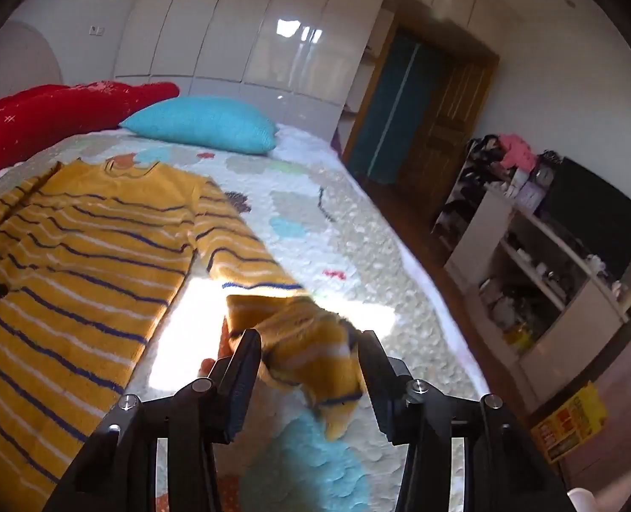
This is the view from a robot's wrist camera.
What's the difference between how far the spot at [510, 352] is and how far the spot at [109, 267] is from the camera?
809 millimeters.
If I'm looking through this camera, how far away is the spot at [385, 479]?
134 millimeters.
Determine the distance from the spot at [376, 69] to the spot at [313, 273].
2800 millimeters.
Order the spot at [113, 183] and the spot at [269, 172] by distance to the camera: which is closest?
The spot at [113, 183].
The spot at [385, 479] to the spot at [269, 172], how far?
548 millimeters.
From this vantage point, how far off is the spot at [376, 69]?
2171 millimeters.
Need depth of the spot at [313, 273] from the camera.
307 millimeters.
